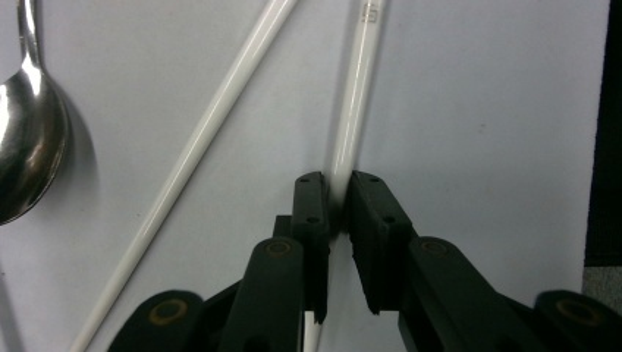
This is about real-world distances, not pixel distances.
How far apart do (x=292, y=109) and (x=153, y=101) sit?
0.156 ft

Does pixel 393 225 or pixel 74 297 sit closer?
pixel 393 225

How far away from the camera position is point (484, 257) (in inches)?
4.38

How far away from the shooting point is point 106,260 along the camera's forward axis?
0.120 metres

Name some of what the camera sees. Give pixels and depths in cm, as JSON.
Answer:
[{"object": "metal spoon", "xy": [25, 125], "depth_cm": 9.9}, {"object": "white chopstick", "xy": [357, 94], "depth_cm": 10.3}]

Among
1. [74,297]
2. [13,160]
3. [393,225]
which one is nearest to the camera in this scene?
[393,225]

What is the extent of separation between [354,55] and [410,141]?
0.033 m

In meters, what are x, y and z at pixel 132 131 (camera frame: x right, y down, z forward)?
(-0.062, -0.016, 0.110)

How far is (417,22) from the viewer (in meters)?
0.098

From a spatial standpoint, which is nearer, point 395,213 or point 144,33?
point 395,213

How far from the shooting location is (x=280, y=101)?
10.5 centimetres

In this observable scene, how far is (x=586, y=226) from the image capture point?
0.355ft

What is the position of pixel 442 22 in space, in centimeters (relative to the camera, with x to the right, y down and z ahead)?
(4.0, -4.7, 9.7)

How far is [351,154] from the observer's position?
10.7 cm

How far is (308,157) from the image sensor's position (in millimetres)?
108

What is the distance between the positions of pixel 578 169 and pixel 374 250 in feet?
0.269

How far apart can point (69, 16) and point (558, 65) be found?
157 millimetres

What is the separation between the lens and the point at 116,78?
0.350 ft
